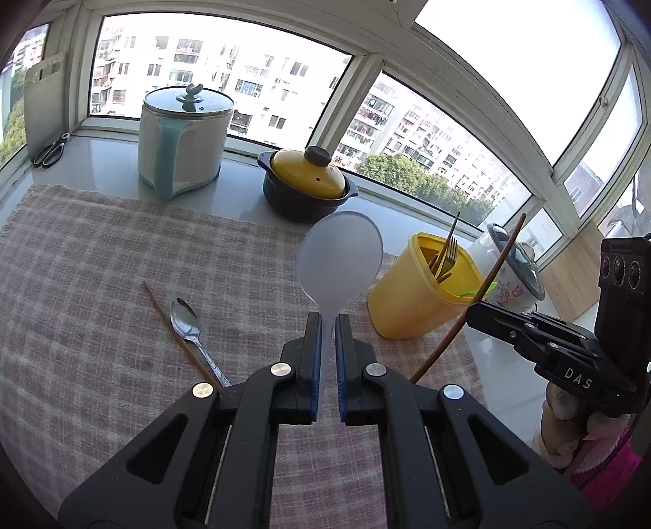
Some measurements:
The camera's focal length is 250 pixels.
1. Estimate the camera's range to the spot at [162, 335]. Tell me briefly.
The spot at [162, 335] appears at a camera distance of 231 mm.
2. What is the distance between the camera and the spot at [201, 61]? Tell me briefly.
From where the picture was taken, the spot at [201, 61] is about 368 mm away.
3. How far is the spot at [446, 69] from where the picture was taken? Tell me briefly.
The distance between the lens and the spot at [446, 69] is 383 mm.
